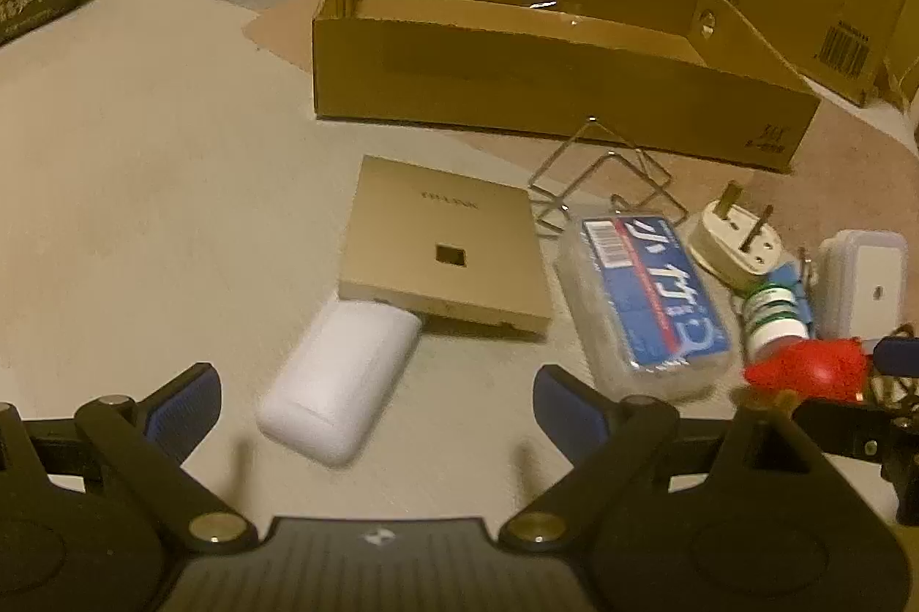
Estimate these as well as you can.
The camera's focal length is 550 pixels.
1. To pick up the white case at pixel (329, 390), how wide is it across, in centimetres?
Looks like 3.8 cm.
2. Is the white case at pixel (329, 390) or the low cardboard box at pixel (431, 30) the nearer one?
That would be the white case.
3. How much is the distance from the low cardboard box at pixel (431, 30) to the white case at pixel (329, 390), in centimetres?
My estimate is 18.9 cm.
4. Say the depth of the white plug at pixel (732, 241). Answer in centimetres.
That's 23.9 cm.
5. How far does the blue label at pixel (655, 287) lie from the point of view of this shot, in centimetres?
Close to 20.1 cm.
